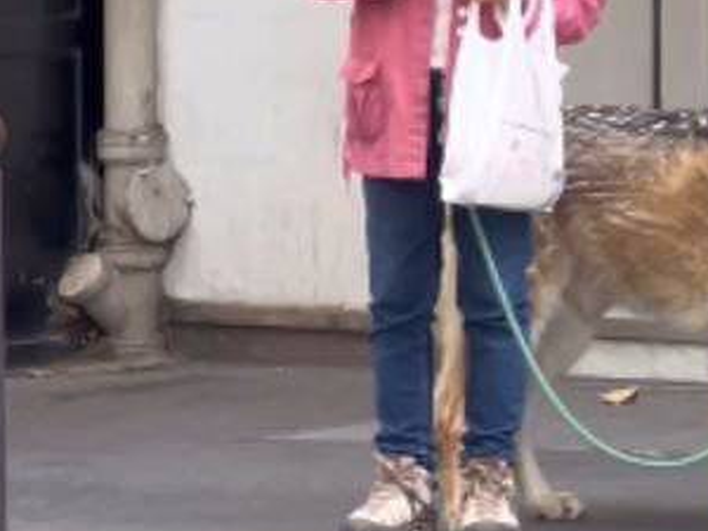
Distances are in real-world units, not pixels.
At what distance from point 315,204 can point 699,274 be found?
10.1ft

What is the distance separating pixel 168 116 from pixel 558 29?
3.59 metres

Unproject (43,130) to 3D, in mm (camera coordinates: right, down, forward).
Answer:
(-939, -407, 12300)

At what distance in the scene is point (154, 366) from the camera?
484 inches

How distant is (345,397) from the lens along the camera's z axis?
11.7 meters

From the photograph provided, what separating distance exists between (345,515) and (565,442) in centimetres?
133

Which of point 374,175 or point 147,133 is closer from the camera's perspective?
point 374,175

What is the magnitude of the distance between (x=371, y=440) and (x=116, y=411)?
948 millimetres

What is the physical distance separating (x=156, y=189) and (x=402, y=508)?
3232 mm

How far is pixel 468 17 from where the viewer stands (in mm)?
8706

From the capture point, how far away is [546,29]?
873 cm

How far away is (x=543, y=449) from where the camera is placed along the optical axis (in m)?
10.7

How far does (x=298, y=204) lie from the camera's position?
12.1 m

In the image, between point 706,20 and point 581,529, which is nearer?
point 581,529

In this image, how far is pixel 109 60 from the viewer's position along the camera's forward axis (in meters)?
12.3

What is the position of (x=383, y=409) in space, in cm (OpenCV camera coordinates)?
(7, 32, 913)

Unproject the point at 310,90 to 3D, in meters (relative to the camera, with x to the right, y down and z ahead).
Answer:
(-0.13, -0.52, 12.01)

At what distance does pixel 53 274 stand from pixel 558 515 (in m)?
3.17

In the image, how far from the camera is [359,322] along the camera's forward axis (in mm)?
12002

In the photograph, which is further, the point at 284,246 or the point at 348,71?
the point at 284,246

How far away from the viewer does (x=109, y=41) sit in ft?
40.2
